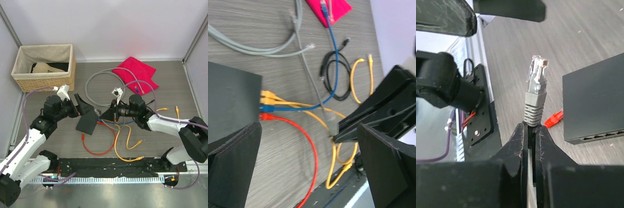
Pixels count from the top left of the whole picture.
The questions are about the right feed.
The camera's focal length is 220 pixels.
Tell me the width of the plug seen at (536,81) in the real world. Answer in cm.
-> 1.2 centimeters
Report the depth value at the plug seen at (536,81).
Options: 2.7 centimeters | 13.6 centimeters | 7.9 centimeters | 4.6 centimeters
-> 13.6 centimeters
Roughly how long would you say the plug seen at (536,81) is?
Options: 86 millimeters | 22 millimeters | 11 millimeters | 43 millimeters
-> 43 millimeters
